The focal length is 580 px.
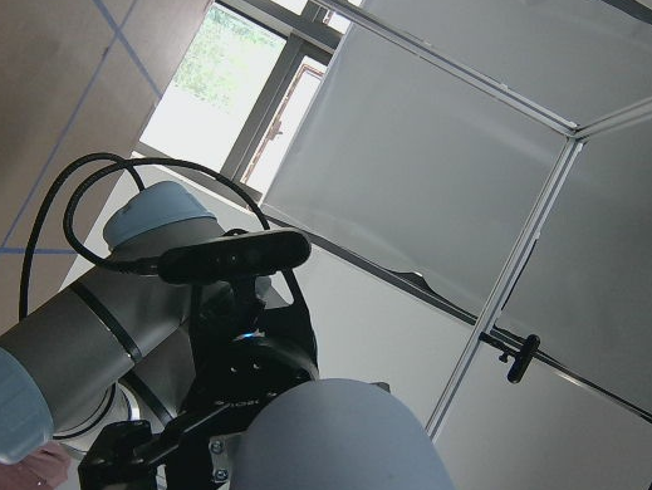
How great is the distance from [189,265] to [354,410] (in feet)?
0.524

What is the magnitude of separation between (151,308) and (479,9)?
1.787 m

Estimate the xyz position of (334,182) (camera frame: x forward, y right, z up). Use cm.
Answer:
(181.8, 2.7, 19.4)

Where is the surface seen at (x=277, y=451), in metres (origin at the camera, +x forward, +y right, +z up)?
(0.191, -0.016, -0.068)

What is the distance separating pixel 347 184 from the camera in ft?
5.964

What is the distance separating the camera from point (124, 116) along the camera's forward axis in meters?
0.969

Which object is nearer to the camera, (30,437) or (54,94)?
(30,437)

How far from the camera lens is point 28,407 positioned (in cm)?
36.5

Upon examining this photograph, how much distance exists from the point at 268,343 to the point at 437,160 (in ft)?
5.182

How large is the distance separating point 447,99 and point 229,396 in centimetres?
164.5

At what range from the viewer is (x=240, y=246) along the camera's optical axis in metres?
0.325

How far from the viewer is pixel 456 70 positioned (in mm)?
1325

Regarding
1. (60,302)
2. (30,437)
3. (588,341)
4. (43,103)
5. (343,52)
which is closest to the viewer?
(30,437)

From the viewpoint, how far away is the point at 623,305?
74.98 inches

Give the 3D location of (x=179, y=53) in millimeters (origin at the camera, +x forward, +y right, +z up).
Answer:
(1044, -265, 345)

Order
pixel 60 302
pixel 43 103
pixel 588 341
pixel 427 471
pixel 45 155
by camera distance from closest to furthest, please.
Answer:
pixel 427 471 < pixel 60 302 < pixel 43 103 < pixel 45 155 < pixel 588 341

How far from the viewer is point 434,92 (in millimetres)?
1810

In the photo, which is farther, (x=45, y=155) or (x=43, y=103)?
(x=45, y=155)

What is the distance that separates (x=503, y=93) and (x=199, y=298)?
3.774ft

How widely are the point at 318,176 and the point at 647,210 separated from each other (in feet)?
3.496

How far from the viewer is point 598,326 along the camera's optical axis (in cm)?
190.1

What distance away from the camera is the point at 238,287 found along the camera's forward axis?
0.343 m

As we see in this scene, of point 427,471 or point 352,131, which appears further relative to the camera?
point 352,131
